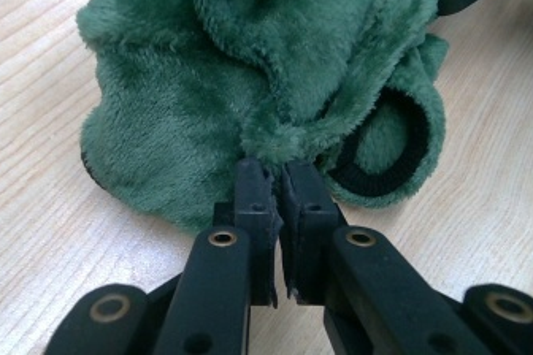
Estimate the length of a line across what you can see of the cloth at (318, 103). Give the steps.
Physical span ≈ 11.3 cm
Opposite edges: (102, 103), (440, 103)
Span in the image = 440 - 102 = 338 px
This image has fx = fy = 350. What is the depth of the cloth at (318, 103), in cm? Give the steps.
Depth = focal length * physical span / span in the image = 350 * 11.3 / 338 = 11.7 cm
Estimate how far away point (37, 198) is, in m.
0.13
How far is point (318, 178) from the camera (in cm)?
8.8
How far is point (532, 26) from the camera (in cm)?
19.9
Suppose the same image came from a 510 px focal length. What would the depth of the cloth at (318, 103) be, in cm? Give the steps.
Depth = focal length * physical span / span in the image = 510 * 11.3 / 338 = 17.1 cm
